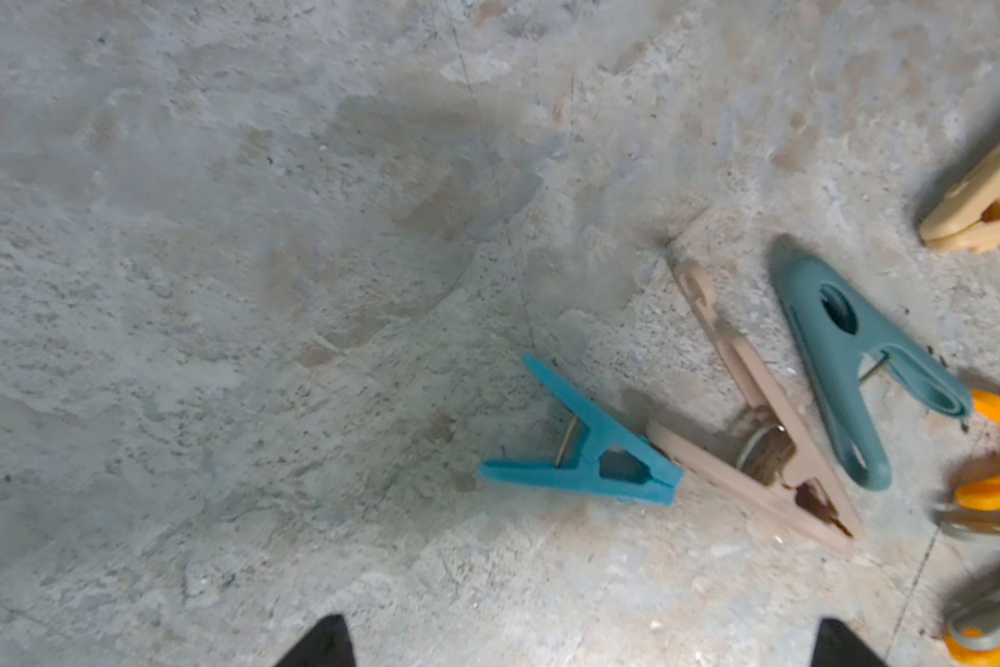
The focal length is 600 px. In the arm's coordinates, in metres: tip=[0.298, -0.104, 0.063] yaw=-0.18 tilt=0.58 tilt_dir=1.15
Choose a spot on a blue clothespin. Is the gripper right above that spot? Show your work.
Blue clothespin: at (607, 464)
Spot straight below the gripper: (549, 531)
Offset right in the image ≈ 0.015 m
Offset up in the image ≈ 0.015 m
Image right, in the arm's axes = (cos(yaw), sin(yaw)) = (cos(-0.18), sin(-0.18)) = (0.984, -0.179)
Image up, in the arm's axes = (-sin(yaw), cos(yaw)) = (0.179, 0.984)
Move = offset right * image right + offset up * image up = 0.015 * (0.984, -0.179) + 0.015 * (0.179, 0.984) = (0.017, 0.012) m
New position = tip + move = (0.298, -0.104) + (0.017, 0.012) = (0.315, -0.092) m
Length of the move = sqrt(0.017^2 + 0.012^2) = 0.021 m
Lined up (within 0.02 m)? 0.021 >= 0.02, so no
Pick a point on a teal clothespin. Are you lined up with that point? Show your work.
Teal clothespin: at (845, 333)
Spot straight below the gripper: (549, 531)
Offset right in the image ≈ 0.072 m
Offset up in the image ≈ 0.045 m
Image right, in the arm's axes = (cos(yaw), sin(yaw)) = (cos(-0.18), sin(-0.18)) = (0.984, -0.179)
Image up, in the arm's axes = (-sin(yaw), cos(yaw)) = (0.179, 0.984)
Move = offset right * image right + offset up * image up = 0.072 * (0.984, -0.179) + 0.045 * (0.179, 0.984) = (0.079, 0.031) m
New position = tip + move = (0.298, -0.104) + (0.079, 0.031) = (0.377, -0.073) m
Length of the move = sqrt(0.079^2 + 0.031^2) = 0.085 m
Lined up (within 0.02 m)? 0.085 >= 0.02, so no
